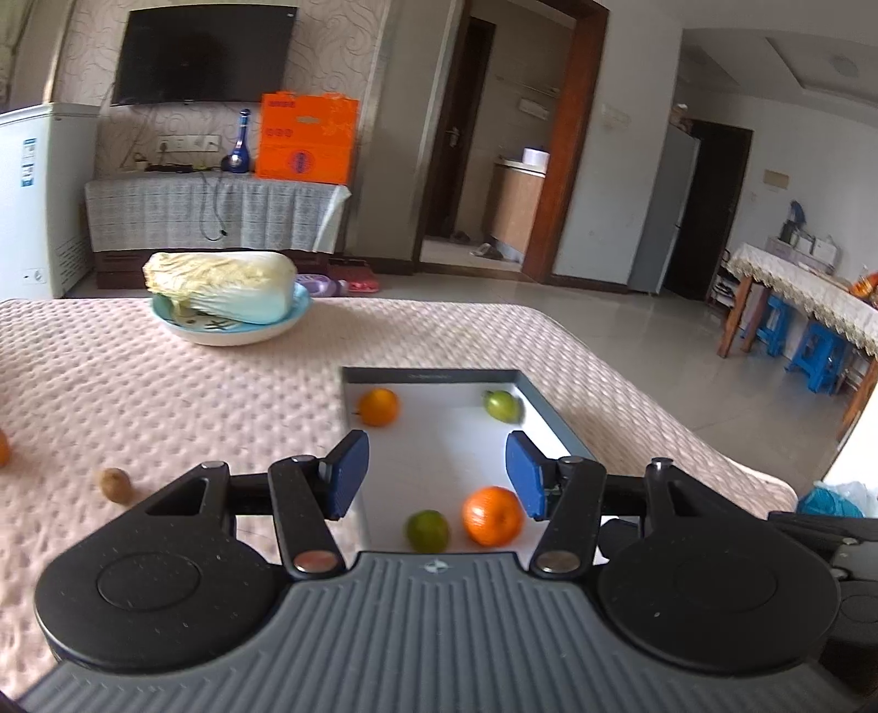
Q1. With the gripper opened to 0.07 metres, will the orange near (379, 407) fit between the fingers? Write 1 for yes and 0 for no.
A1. 1

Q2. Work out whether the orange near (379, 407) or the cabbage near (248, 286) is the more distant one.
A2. the cabbage

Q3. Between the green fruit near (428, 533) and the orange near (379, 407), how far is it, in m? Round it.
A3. ~0.13 metres

